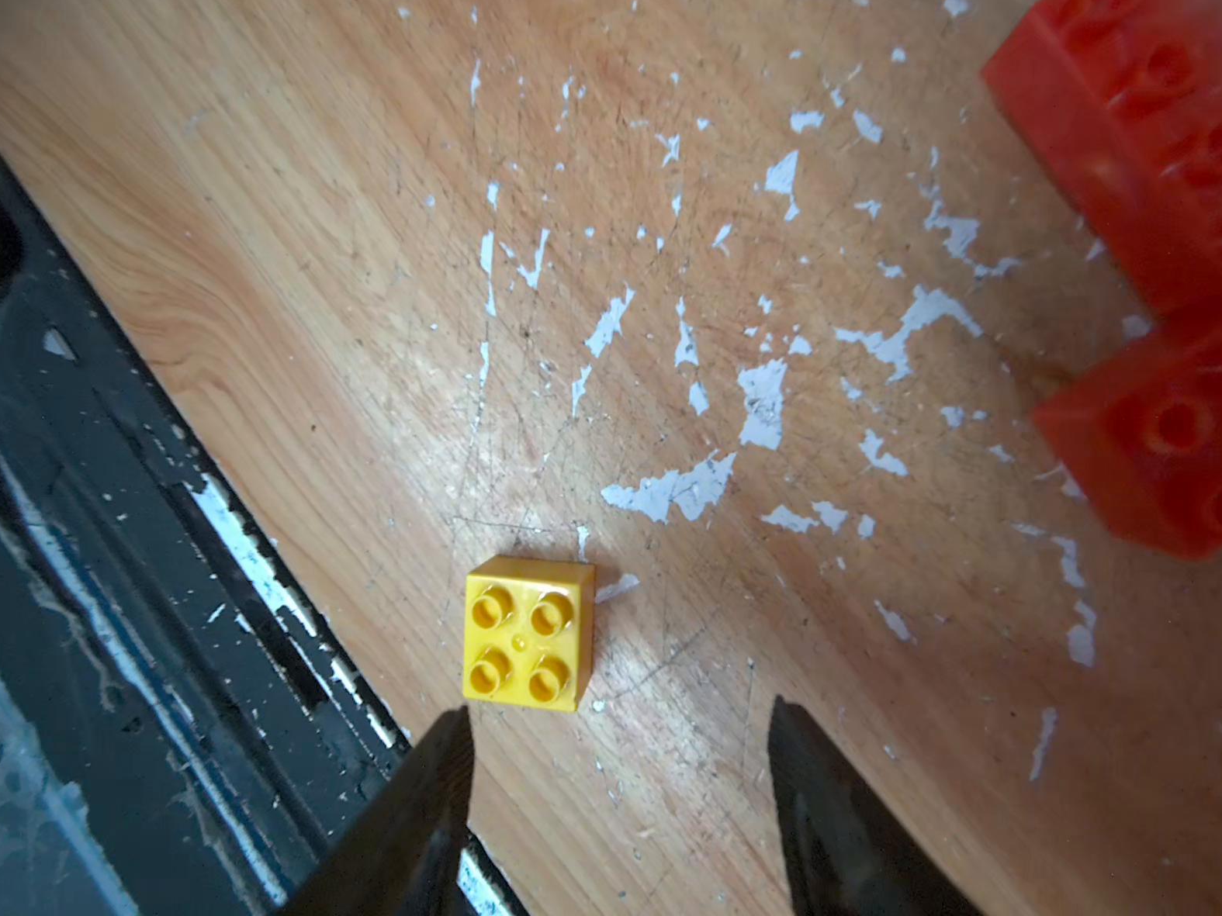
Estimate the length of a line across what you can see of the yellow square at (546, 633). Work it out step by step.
True size ≈ 3.4 cm
Edge pixels: (465, 630), (592, 636)
Apparent size = √((592 - 465)² + (636 - 630)²) = 127 px
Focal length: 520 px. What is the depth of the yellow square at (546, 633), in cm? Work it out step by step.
Distance from the camera = focal length · true size / apparent size = 520 · 3.4 / 127 = 13.9 cm
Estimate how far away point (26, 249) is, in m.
0.188
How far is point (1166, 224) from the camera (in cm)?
10.3
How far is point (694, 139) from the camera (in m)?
0.148
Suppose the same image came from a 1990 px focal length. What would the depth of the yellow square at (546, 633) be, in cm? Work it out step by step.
Distance from the camera = focal length · true size / apparent size = 1990 · 3.4 / 127 = 53.3 cm
